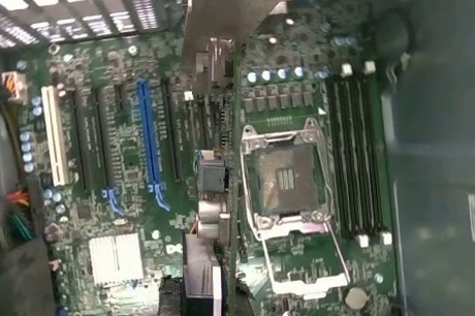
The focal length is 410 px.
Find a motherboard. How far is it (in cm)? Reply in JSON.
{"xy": [112, 256], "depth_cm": 35.8}
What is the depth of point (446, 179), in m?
0.278
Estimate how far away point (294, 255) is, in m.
0.364
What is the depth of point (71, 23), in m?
0.313
